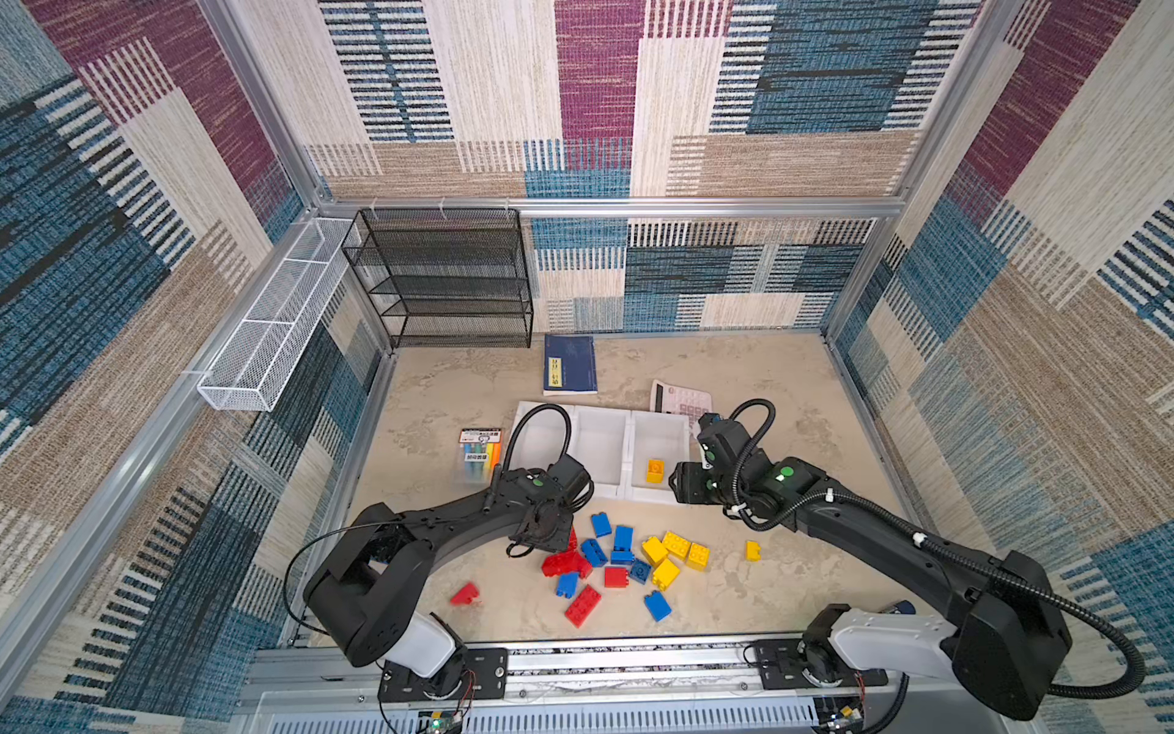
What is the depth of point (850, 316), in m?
1.18
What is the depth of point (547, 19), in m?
0.72
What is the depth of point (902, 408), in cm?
99.9
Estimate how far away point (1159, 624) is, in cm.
55.2
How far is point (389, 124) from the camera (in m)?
0.84
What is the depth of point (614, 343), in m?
1.21
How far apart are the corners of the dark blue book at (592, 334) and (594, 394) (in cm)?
18.4
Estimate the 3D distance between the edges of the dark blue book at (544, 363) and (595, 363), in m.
0.13
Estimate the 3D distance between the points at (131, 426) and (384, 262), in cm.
57.1
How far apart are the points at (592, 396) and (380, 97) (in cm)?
71.1
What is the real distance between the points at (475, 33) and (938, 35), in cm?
74.9
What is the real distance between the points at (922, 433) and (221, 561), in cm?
126.8
